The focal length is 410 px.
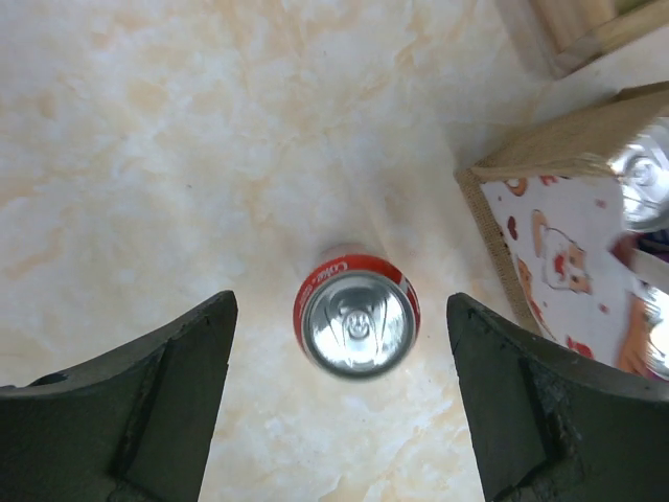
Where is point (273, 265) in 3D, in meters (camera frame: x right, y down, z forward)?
(-0.050, 0.010, 0.305)

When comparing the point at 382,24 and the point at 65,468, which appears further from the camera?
the point at 382,24

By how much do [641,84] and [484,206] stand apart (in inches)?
5.69

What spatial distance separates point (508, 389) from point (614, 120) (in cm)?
15.0

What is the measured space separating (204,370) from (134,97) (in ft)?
0.834

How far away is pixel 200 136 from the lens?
0.972ft

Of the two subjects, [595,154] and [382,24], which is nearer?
[595,154]

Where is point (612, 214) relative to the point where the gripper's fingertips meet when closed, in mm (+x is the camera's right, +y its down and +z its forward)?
(102, -33, 4)

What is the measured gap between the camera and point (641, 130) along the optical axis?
0.153m

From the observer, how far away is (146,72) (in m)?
0.292

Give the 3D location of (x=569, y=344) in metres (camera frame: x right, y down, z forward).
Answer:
(0.124, 0.050, 0.219)

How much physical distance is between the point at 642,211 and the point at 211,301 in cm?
19.3

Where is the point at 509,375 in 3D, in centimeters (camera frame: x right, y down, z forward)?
(3.9, 2.9, 9.4)

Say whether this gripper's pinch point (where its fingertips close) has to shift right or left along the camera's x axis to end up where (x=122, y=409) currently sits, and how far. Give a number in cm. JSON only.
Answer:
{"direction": "left", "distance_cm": 4.1}

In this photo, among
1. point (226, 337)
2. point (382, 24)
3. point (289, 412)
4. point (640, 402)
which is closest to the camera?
point (640, 402)

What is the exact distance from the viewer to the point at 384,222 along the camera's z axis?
302mm

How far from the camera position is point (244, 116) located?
295 mm

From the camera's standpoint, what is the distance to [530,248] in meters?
0.239

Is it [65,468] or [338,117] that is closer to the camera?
[65,468]

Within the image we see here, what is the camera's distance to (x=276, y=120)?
0.295 m

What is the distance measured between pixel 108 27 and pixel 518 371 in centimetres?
34.2

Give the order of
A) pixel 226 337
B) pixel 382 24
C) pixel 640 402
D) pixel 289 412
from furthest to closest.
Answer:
pixel 289 412 → pixel 382 24 → pixel 226 337 → pixel 640 402

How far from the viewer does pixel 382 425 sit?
31.6cm

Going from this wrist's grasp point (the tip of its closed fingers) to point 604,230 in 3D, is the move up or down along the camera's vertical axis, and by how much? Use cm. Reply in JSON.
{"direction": "up", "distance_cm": 2.7}

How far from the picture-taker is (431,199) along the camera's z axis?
30.1 cm

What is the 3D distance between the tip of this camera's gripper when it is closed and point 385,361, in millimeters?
60

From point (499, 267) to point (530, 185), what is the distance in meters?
0.099
